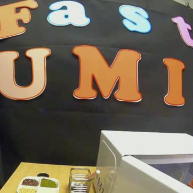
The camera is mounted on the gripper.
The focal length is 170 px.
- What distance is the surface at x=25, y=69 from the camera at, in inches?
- 33.9 inches
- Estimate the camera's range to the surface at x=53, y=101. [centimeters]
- 87.0 centimeters
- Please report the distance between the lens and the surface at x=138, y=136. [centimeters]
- 58.3 centimeters
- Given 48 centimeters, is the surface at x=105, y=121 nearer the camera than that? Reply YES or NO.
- NO
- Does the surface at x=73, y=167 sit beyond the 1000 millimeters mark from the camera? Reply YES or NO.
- NO
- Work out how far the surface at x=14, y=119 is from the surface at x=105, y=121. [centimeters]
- 50.0 centimeters
